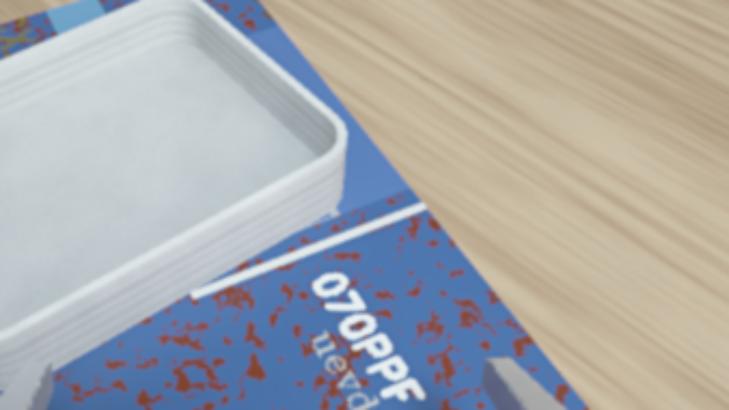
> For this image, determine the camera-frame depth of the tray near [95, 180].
229 mm
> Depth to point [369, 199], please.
235 mm
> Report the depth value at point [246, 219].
206 mm
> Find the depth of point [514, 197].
240 mm
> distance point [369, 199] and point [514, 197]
40 mm
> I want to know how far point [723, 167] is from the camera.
253 mm
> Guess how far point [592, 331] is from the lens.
211 mm
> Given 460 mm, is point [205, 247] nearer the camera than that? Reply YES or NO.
YES
